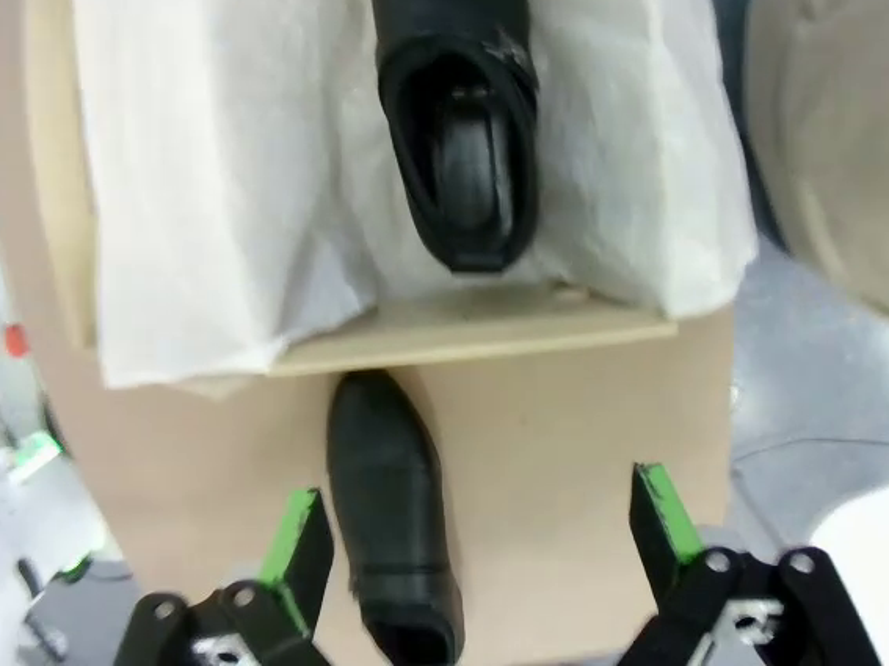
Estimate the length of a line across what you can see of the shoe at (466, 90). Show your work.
Physical size ≈ 7.6 cm
Opposite edges: (380, 97), (536, 85)
Size in pixels = √((536 - 380)² + (97 - 85)²) = 156 px
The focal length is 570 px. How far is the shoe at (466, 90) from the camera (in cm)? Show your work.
Distance from the camera = focal length · physical size / size in pixels = 570 · 7.6 / 156 = 27.8 cm
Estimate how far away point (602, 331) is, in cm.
26.9
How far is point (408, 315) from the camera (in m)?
0.332
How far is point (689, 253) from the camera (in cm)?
25.7
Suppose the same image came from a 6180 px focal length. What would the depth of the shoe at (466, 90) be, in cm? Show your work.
Distance from the camera = focal length · physical size / size in pixels = 6180 · 7.6 / 156 = 301.1 cm
